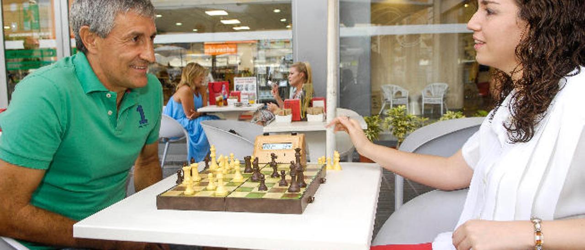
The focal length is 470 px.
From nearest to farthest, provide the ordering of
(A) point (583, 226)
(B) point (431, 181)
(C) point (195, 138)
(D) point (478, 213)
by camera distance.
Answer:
(A) point (583, 226), (D) point (478, 213), (B) point (431, 181), (C) point (195, 138)

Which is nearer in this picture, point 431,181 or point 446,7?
point 431,181

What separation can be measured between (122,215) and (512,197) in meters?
1.09

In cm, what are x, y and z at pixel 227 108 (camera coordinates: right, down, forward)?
(-77, -20, 564)

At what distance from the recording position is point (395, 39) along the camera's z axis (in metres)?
6.68

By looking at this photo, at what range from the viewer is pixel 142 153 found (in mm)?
2156

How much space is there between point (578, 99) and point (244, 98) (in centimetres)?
534

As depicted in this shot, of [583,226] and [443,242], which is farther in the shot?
[443,242]

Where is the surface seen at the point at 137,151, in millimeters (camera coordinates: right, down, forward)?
(-633, 109, 1937)

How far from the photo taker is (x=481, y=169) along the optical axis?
1.52 meters

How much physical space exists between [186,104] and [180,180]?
13.6ft

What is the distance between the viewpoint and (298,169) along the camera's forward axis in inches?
57.3

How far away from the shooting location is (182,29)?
23.0ft

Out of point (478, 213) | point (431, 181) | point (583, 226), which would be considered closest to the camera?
point (583, 226)

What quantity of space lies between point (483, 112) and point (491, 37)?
5.11m

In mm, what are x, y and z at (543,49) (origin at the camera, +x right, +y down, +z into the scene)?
(689, -208, 1300)

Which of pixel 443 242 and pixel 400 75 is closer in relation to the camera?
pixel 443 242

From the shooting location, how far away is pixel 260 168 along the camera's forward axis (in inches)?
69.6

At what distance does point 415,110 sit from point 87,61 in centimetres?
585

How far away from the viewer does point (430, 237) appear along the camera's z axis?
1760 mm

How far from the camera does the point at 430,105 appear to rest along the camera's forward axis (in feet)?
22.8

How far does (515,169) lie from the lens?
51.3 inches

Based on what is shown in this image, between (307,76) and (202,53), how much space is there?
84.1 inches
